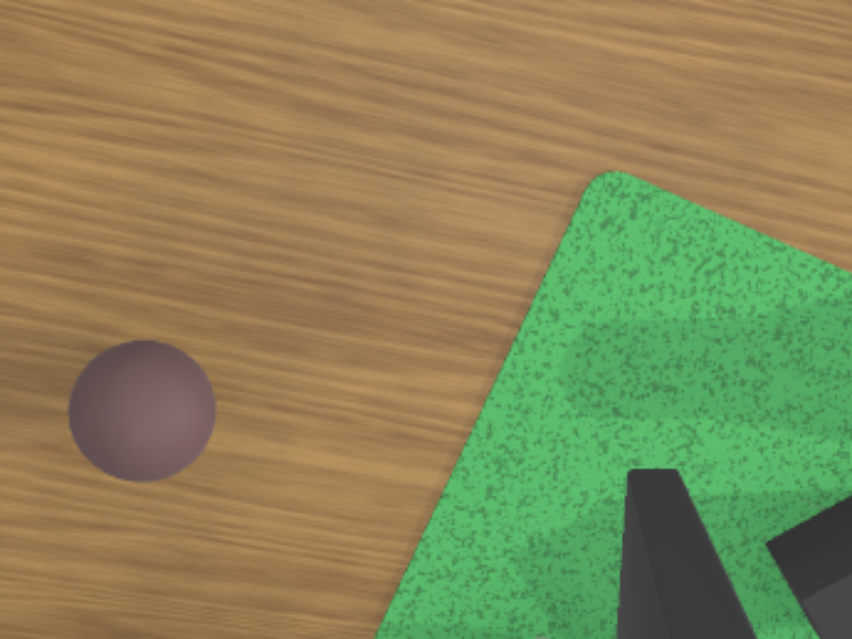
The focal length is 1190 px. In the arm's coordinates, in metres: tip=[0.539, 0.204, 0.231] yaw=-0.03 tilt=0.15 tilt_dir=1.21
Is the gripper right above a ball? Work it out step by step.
Ball: pixel (142, 410)
Spot straight below the gripper: (308, 153)
Error right in the picture ≈ -0.047 m
Error up in the picture ≈ -0.066 m
Picture right, in the arm's axes = (cos(yaw), sin(yaw)) = (cos(-0.03), sin(-0.03)) = (1.000, -0.030)
Picture up, in the arm's axes = (-sin(yaw), cos(yaw)) = (0.030, 1.000)
Move = error right · picture right + error up · picture up = -0.047 · (1.000, -0.030) + (-0.066) · (0.030, 1.000) = (-0.049, -0.065) m
New position = tip + move = (0.539, 0.204) + (-0.049, -0.065) = (0.490, 0.139) m
Length of the move = √((-0.049)² + (-0.065)²) = 0.081 m
Lined up (within 0.02 m)? 0.081 ≥ 0.02, so no
